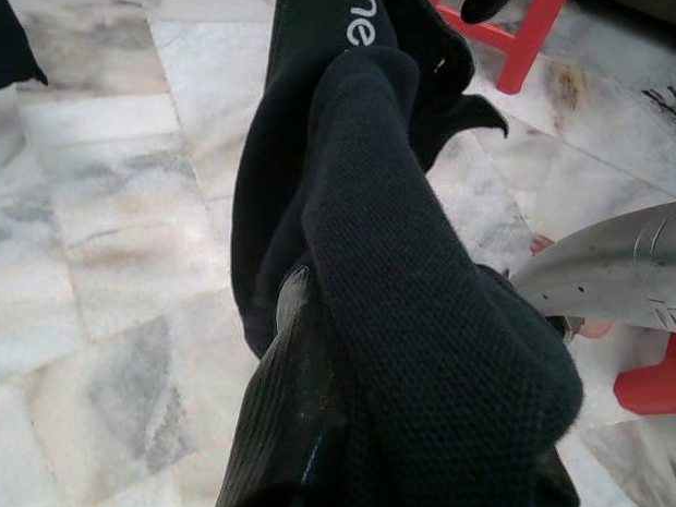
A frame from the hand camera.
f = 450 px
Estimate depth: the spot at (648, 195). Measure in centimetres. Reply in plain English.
The spot at (648, 195) sits 104.5 cm from the camera.
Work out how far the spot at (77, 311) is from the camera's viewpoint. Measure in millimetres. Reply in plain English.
The z-distance from the camera to the spot at (77, 311) is 776 mm.
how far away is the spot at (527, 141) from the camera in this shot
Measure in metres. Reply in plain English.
The z-distance from the camera to the spot at (527, 141) is 1.063 m.
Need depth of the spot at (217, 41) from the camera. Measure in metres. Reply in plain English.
Measured from the camera, the spot at (217, 41) is 1.041 m away.
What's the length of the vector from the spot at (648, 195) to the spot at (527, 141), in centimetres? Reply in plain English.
Measured in 3D, the distance from the spot at (648, 195) to the spot at (527, 141) is 31.2 cm.
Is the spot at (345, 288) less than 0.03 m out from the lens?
No
